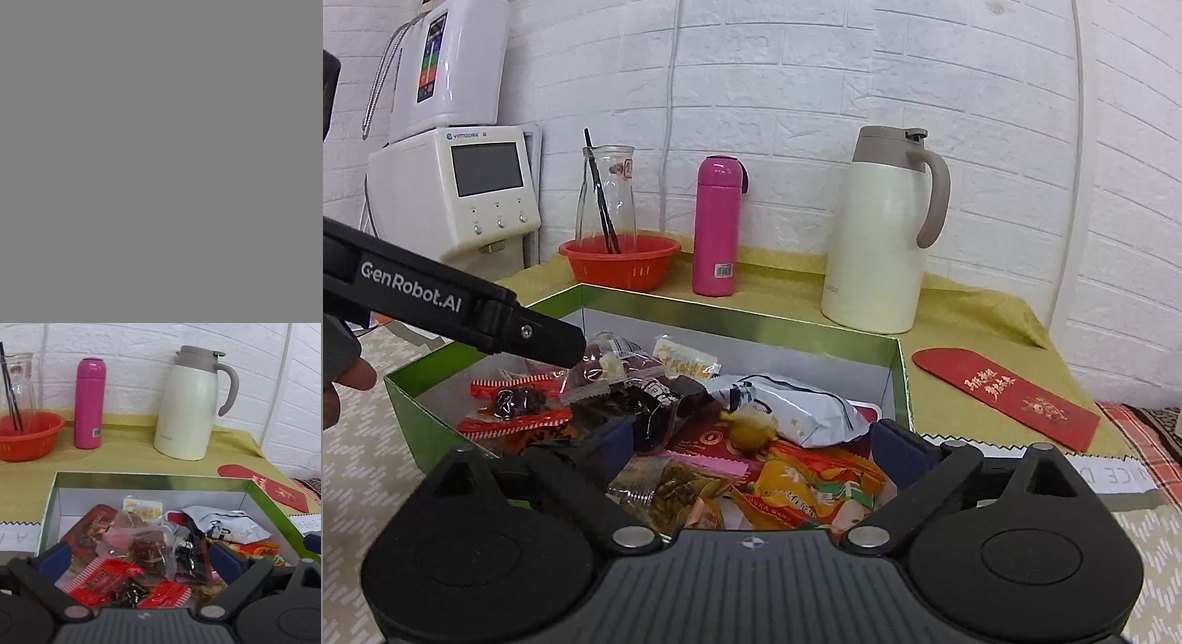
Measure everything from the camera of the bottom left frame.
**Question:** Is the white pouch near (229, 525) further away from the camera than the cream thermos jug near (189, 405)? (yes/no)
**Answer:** No.

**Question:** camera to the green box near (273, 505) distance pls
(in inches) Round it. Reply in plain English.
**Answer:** From where the picture was taken, the green box near (273, 505) is about 11 inches away.

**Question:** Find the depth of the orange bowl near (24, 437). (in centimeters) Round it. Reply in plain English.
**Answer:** The orange bowl near (24, 437) lies at roughly 35 centimeters from the camera.

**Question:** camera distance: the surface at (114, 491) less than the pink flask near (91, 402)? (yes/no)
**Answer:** Yes.

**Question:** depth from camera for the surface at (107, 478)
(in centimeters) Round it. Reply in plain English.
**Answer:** The distance from the camera to the surface at (107, 478) is 27 centimeters.

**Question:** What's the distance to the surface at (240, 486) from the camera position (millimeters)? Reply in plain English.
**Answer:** The surface at (240, 486) is at a depth of 335 millimeters.

